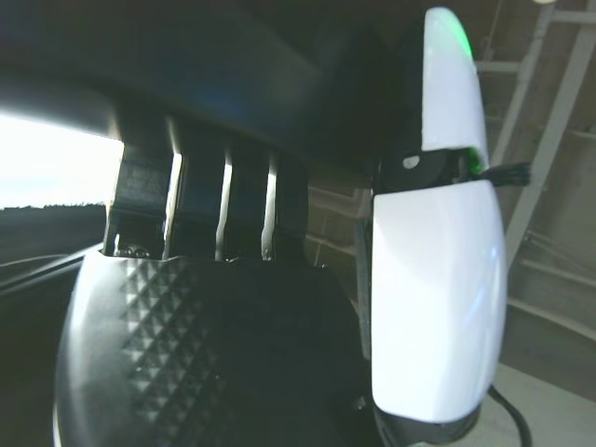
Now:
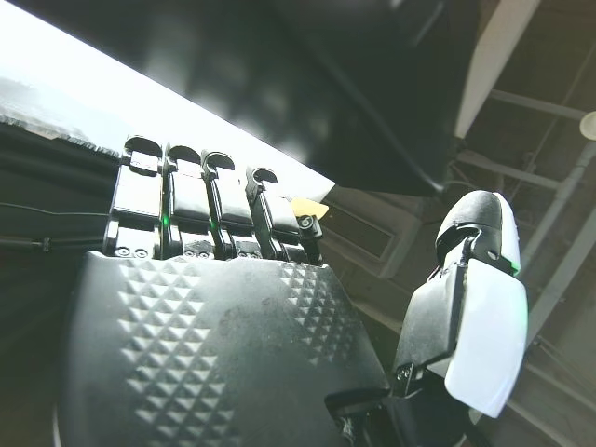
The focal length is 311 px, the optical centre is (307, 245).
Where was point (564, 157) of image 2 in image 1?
[521, 32]
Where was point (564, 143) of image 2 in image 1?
[518, 16]
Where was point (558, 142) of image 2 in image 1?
[511, 17]
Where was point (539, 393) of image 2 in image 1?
[540, 285]
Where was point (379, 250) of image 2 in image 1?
[351, 189]
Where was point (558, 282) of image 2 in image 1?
[538, 171]
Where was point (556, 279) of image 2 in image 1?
[536, 169]
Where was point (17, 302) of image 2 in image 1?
out of view
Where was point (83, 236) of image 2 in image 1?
out of view
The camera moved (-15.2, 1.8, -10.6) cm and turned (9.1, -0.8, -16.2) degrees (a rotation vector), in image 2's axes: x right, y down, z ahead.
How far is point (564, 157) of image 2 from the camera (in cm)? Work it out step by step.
Match in image 1: (521, 32)
Lens distortion: too large to triangulate
Estimated depth ~ 199.8 cm
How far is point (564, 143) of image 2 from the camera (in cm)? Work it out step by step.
Match in image 1: (518, 16)
Lens distortion: too large to triangulate
Estimated depth ~ 200.1 cm
